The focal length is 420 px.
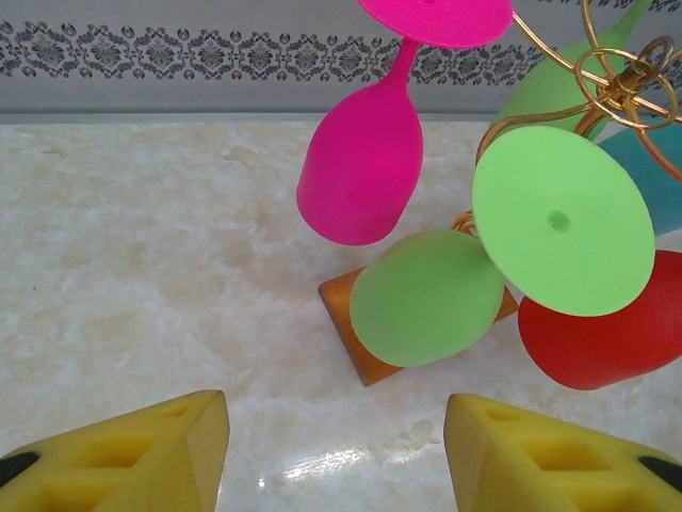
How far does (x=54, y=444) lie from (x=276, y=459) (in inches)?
14.53

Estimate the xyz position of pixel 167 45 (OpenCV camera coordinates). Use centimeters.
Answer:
(-19.7, -25.4, 49.2)

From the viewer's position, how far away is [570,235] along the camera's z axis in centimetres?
15.1

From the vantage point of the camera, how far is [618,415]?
0.483 m

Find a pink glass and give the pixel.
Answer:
[362, 171]

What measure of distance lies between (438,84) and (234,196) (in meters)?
0.352

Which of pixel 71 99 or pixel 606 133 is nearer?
pixel 71 99

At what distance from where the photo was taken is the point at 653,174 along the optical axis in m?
0.240

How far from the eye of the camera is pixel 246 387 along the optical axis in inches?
16.61

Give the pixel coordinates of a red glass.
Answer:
(606,341)

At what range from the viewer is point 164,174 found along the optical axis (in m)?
0.511

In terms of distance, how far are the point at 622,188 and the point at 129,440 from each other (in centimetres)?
18.1

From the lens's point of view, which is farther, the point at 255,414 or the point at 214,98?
the point at 214,98

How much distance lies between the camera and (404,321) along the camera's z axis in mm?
234

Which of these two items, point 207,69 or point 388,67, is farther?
point 388,67

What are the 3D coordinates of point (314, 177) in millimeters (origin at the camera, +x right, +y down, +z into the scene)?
(-13, -54, 278)

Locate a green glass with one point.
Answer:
(426, 299)

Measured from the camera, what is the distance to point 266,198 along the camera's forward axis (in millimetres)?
523

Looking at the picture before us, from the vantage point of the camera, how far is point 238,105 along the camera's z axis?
0.590 metres

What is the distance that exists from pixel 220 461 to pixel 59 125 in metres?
0.569
